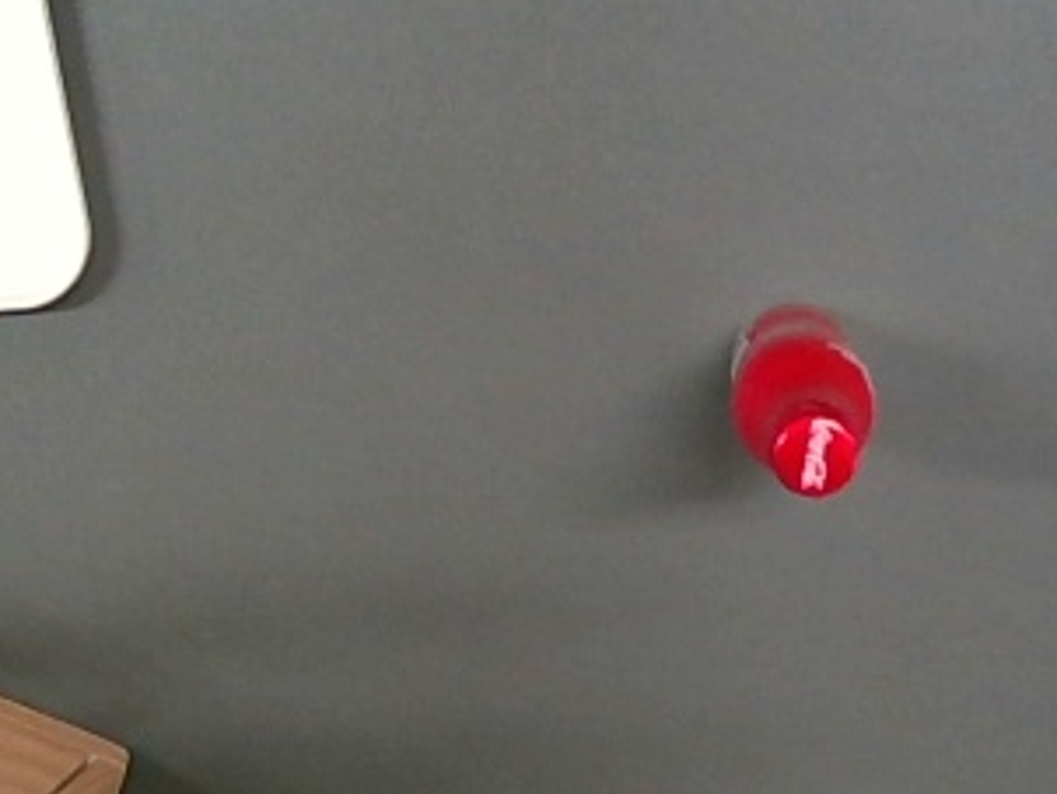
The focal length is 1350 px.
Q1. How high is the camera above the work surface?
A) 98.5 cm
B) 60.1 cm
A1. B

